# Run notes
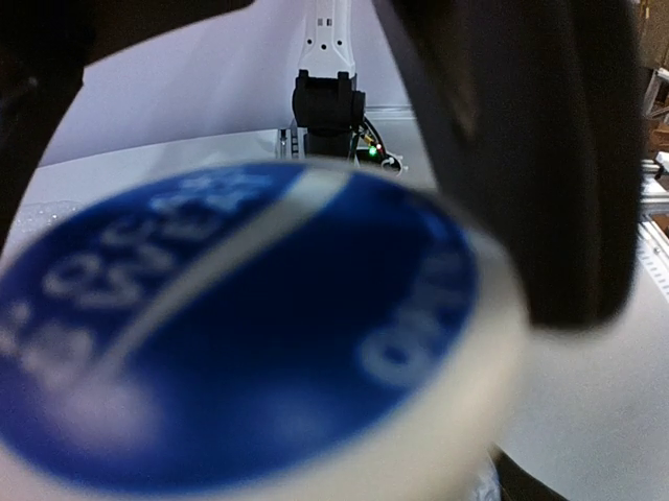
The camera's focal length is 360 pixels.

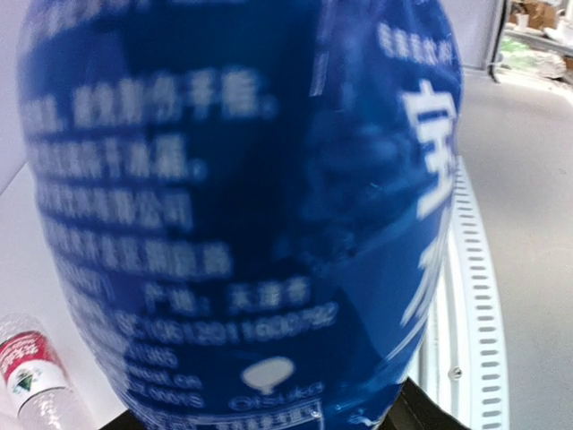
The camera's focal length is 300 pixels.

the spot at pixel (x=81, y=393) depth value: 22.1 cm
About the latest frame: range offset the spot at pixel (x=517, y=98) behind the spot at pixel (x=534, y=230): 18.6 cm
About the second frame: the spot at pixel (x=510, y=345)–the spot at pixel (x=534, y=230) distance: 15.2 cm
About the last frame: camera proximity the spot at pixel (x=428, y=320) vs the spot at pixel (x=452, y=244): the spot at pixel (x=428, y=320)
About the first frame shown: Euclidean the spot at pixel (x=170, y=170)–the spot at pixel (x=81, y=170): 21.6 cm
